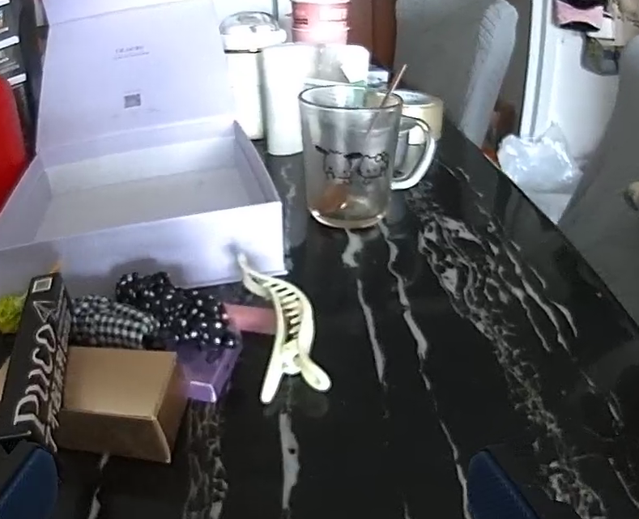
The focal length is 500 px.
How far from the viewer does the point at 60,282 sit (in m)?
0.251

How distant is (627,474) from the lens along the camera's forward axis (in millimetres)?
217

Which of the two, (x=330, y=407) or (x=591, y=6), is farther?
(x=591, y=6)

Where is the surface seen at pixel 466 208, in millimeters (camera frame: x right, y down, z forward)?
(145, -51, 475)

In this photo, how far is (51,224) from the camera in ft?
1.445

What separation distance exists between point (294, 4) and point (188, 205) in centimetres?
38.4

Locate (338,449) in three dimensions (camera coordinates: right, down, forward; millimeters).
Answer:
(11, 96, 240)

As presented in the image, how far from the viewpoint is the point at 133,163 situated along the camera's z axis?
509mm

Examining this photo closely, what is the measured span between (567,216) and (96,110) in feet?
2.046

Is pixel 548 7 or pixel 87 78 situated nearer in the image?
pixel 87 78

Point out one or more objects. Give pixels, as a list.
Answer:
- glass mug [351,161]

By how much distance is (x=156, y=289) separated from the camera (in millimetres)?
290

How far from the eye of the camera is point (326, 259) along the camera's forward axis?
392mm

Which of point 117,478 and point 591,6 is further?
point 591,6

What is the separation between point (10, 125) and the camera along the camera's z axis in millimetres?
415

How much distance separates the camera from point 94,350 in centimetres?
24.0

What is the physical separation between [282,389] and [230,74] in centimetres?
43.2

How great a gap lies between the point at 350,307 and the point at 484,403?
0.116 metres
